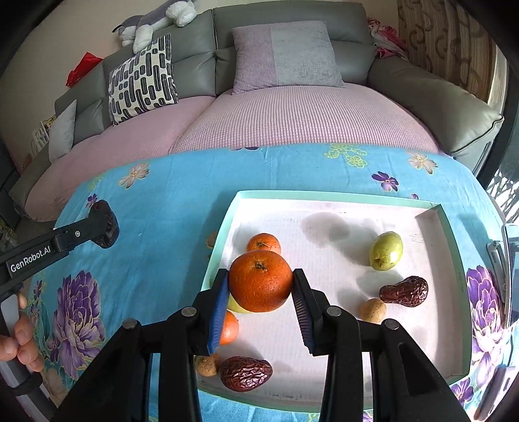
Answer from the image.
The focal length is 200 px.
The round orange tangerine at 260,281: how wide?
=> 3.6cm
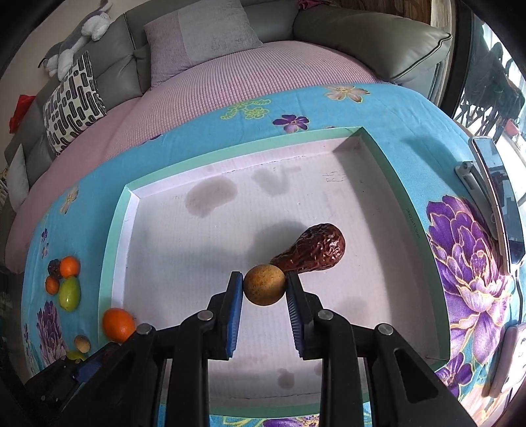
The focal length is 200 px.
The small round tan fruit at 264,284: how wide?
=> 2.5cm
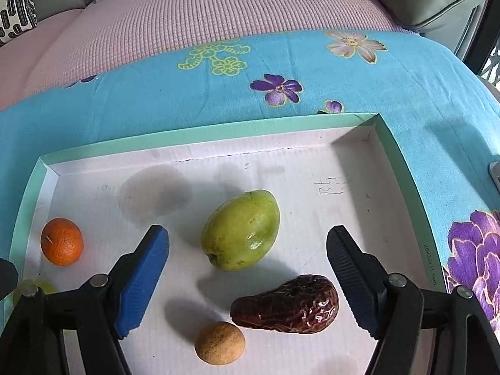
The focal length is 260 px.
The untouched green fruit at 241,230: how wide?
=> 4.7cm
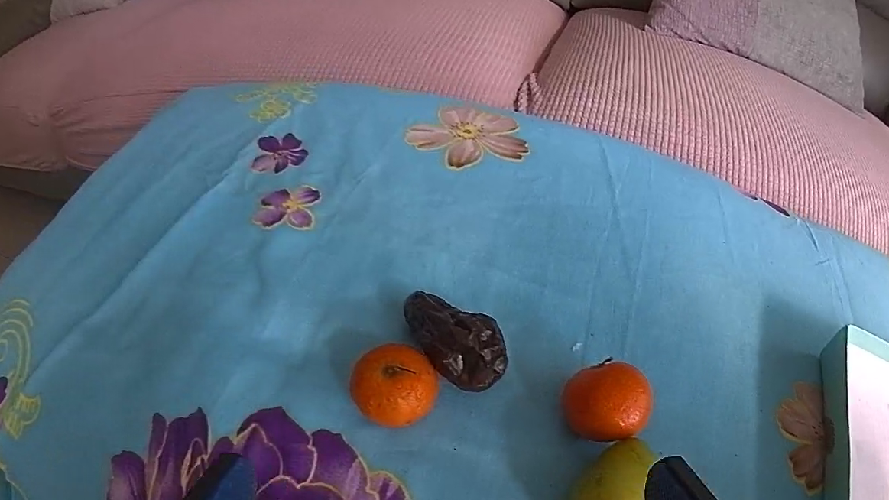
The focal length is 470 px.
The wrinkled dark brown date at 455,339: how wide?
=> 3.0cm
